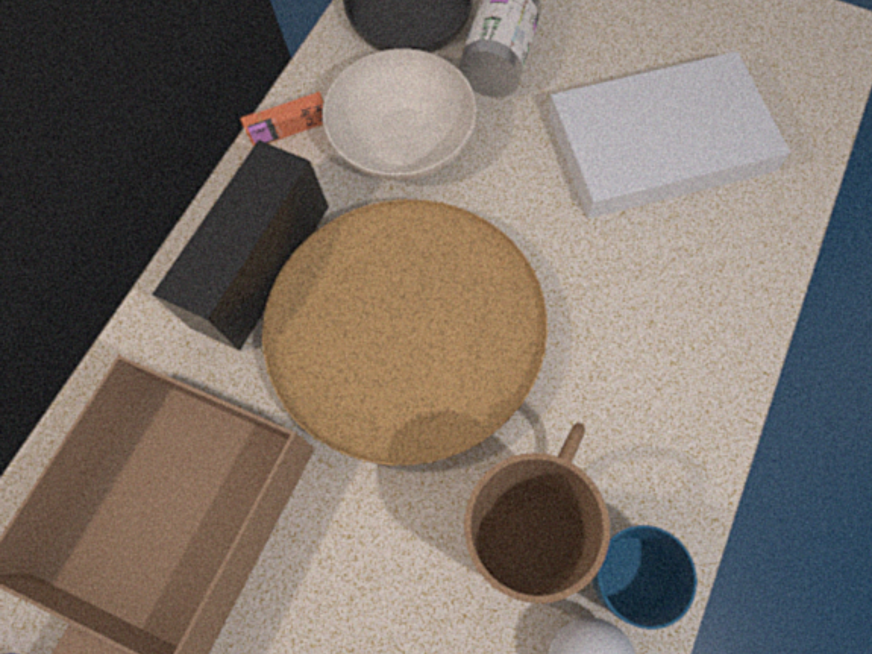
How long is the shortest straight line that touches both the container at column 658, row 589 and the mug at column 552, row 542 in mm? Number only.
6
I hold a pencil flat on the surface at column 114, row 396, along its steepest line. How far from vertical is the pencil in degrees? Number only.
0
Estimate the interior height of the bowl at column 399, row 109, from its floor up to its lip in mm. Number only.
41
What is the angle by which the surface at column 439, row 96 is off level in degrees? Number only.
37
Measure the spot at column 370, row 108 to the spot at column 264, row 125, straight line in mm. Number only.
109
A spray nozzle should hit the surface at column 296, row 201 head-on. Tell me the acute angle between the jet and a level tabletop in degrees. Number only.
0
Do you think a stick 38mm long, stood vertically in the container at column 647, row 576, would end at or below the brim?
Yes
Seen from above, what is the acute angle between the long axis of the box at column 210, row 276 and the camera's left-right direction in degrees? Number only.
64
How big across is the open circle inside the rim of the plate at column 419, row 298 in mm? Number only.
252
